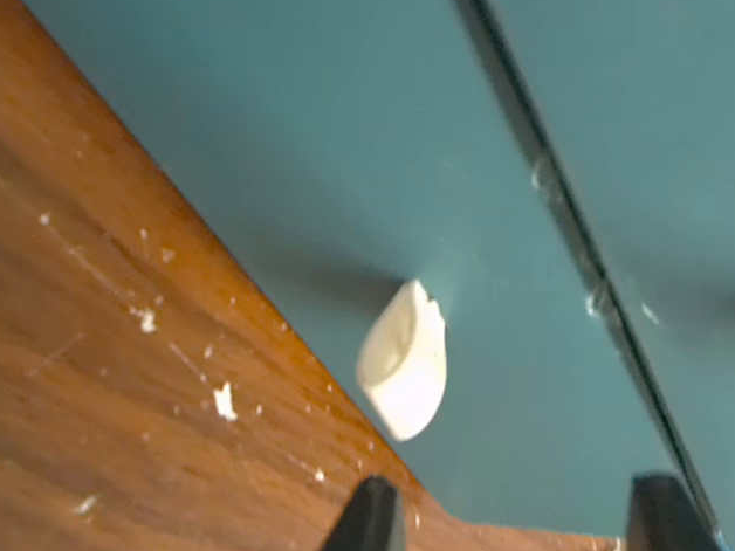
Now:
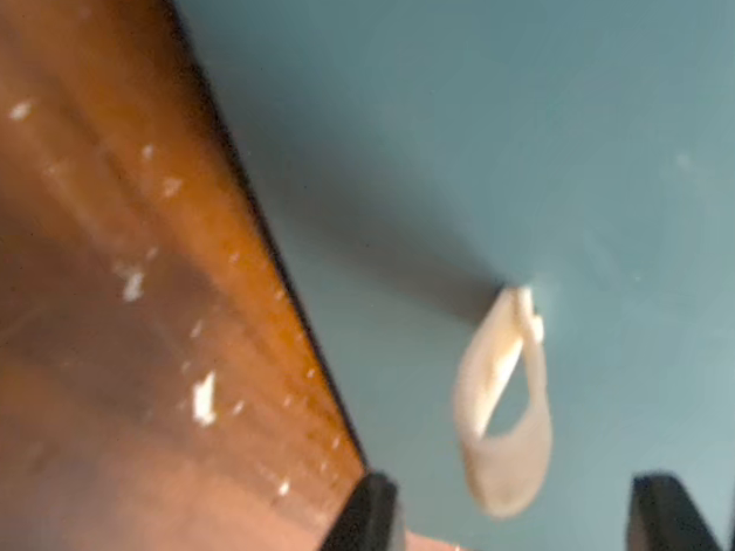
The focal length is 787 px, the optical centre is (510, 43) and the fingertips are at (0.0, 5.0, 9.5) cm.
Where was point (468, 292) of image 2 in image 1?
[380, 290]
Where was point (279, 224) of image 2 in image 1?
[254, 271]
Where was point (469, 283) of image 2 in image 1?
[379, 283]
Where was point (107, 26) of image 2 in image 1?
[98, 159]
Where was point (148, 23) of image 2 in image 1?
[128, 152]
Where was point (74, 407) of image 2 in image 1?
[116, 401]
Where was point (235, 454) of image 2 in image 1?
[263, 445]
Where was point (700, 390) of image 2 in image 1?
[565, 335]
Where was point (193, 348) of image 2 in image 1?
[207, 364]
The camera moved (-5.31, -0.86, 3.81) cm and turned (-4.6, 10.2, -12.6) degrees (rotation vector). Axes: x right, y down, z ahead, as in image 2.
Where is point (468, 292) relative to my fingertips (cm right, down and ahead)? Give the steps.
In image 1: (380, 290)
Lens distortion: small
Corrected for the turn = (380, 290) rotated by (4.6, -10.2, 12.6) degrees = (189, 183)
Parallax in x = 189 - 468 = -279 px
Pixels from centre = 189 - 510 = -321 px
Depth = (focal length * move right - pixels from centre * move ahead) / parallax = (787 * (-5.31) - (-321) * 3.81) / (-279) = (-4178.97 - (-1223.01)) / (-279) = -2955.96 / (-279) = 10.6 cm
Right of the camera ~ -0.6 cm
Down from the camera ~ 3.1 cm
Offset = (right, down, depth) - fingertips = (-0.6, 3.1, 10.6) - (0.0, 5.0, 9.5) = (-0.6, -1.9, 1.1) cm
If I closed now, would that point be between the fingertips? no
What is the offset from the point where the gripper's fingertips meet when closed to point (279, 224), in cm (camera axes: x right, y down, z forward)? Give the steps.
In image 1: (254, 271)
Lens distortion: small
Corrected for the turn = (254, 271) rotated by (4.6, -10.2, 12.6) degrees = (54, 139)
Parallax in x = 54 - 279 = -225 px
Pixels from centre = 54 - 510 = -456 px
Depth = (focal length * move right - pixels from centre * move ahead) / parallax = (787 * (-5.31) - (-456) * 3.81) / (-225) = (-4178.97 - (-1737.36)) / (-225) = -2441.61 / (-225) = 10.9 cm
Right of the camera ~ -3.2 cm
Down from the camera ~ 2.3 cm
Offset = (right, down, depth) - fingertips = (-3.2, 2.3, 10.9) - (0.0, 5.0, 9.5) = (-3.2, -2.7, 1.4) cm
If I closed now, would that point be between the fingertips? no
